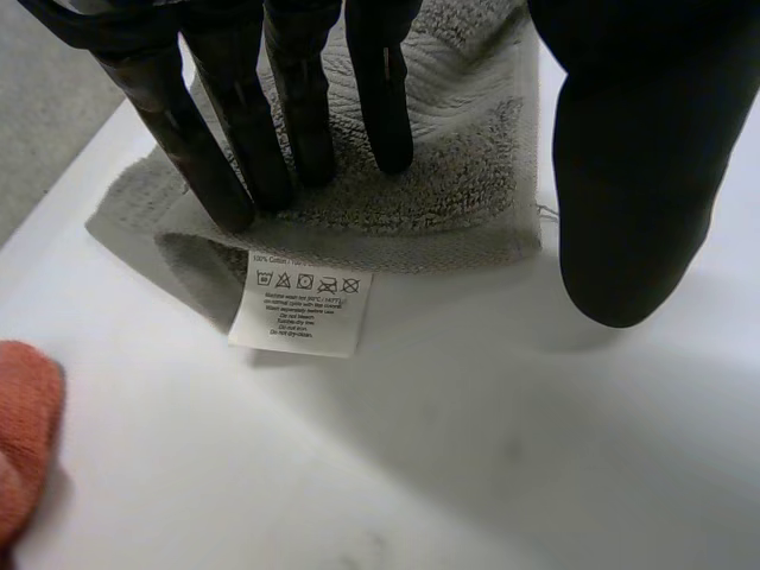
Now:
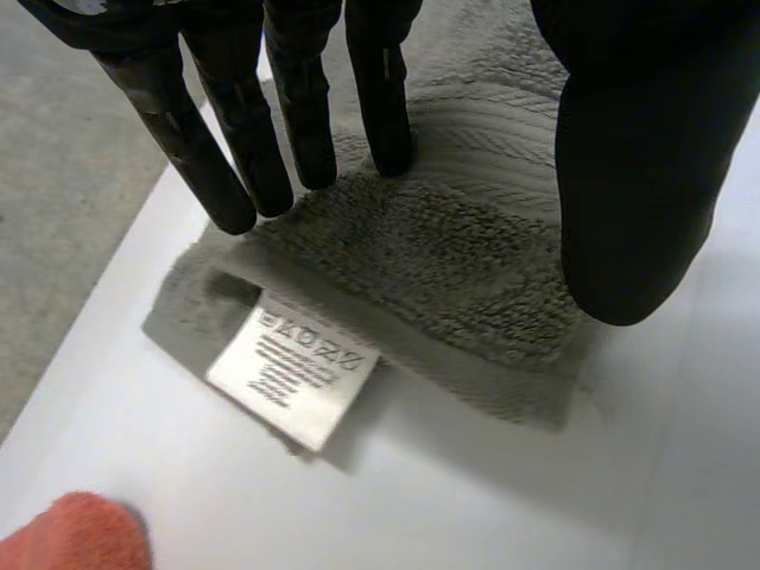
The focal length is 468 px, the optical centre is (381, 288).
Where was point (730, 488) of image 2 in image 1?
[428, 315]
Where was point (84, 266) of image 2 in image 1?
[38, 172]
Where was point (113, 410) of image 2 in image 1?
[49, 292]
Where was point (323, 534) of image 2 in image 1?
[195, 363]
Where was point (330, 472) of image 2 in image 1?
[210, 323]
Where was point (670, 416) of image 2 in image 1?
[415, 278]
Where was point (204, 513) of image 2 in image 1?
[113, 359]
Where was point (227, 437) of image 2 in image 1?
[141, 306]
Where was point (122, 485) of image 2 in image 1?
[49, 346]
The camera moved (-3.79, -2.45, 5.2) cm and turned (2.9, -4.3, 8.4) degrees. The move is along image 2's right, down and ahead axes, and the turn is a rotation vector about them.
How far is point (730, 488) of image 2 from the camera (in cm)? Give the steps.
In image 1: (428, 315)
Lens distortion: small
Without the rotation = (428, 315) rotated by (-2.9, 4.3, -8.4) degrees = (469, 329)
Disparity in x = 469 − 730 = -261 px
Pixels from centre = 469 − 381 = 88 px
Depth = (focal length × move right − pixels from centre × move ahead) / disparity = (468 × (-3.79) − 88 × 5.2) / (-261) = (-1773.72 − 457.6) / (-261) = -2231.32 / (-261) = 8.5 cm
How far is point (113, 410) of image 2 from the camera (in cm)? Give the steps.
In image 1: (49, 292)
Lens distortion: small
Without the rotation = (49, 292) rotated by (-2.9, 4.3, -8.4) degrees = (103, 359)
Disparity in y = 359 − 410 = -51 px
Pixels from centre = 359 − 288 = 71 px
Depth = (focal length × move down − pixels from centre × move ahead) / disparity = (468 × (-2.45) − 71 × 5.2) / (-51) = (-1146.6 − 369.2) / (-51) = -1515.8 / (-51) = 29.7 cm
